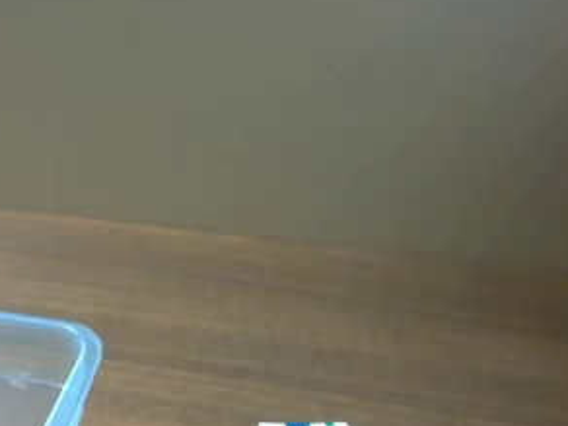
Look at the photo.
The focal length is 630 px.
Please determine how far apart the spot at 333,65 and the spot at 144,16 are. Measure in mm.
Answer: approx. 172 millimetres
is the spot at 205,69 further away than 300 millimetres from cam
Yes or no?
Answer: yes
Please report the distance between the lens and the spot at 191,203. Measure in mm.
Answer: approx. 625 millimetres
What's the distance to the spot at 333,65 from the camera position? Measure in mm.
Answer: approx. 576 millimetres
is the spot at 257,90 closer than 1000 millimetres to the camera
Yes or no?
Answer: yes
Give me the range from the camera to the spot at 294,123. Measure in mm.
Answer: approx. 596 millimetres
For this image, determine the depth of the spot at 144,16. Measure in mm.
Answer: approx. 552 millimetres
